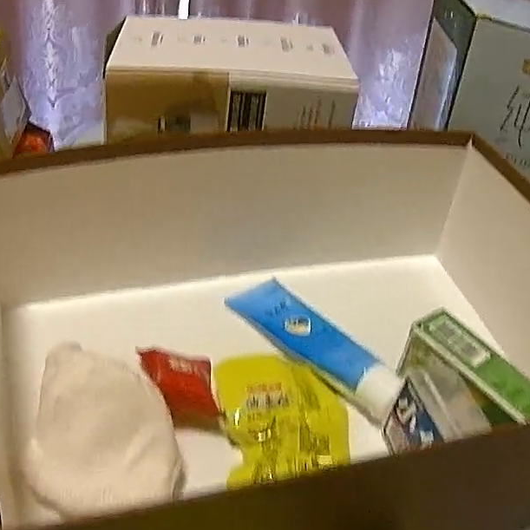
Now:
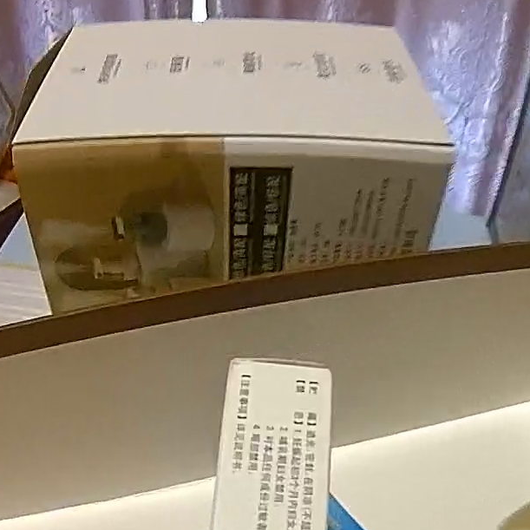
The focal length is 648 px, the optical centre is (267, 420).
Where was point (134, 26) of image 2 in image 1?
[169, 19]
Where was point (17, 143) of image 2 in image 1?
[108, 69]
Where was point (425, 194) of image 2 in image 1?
[342, 112]
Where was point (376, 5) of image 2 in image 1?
hidden
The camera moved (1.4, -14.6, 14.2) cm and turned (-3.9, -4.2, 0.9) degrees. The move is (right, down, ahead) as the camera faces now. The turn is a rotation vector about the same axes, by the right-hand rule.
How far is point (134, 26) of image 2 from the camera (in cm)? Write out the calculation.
Match in image 1: (169, 19)
Lens distortion: too large to triangulate
Estimated depth: about 27.6 cm
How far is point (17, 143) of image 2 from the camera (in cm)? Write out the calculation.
Match in image 1: (108, 69)
Lens distortion: too large to triangulate
Estimated depth: about 21.5 cm
